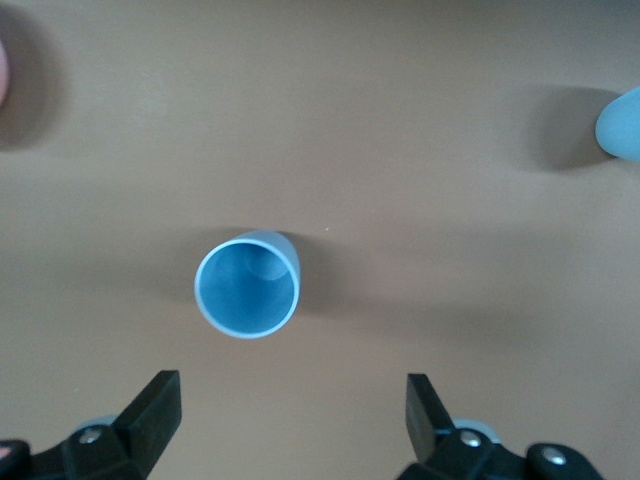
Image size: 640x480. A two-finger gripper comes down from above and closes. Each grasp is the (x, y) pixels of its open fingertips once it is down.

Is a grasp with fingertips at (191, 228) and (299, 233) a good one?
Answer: No

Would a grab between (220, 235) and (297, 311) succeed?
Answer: Yes

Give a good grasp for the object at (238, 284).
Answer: [[207, 249], [299, 308]]

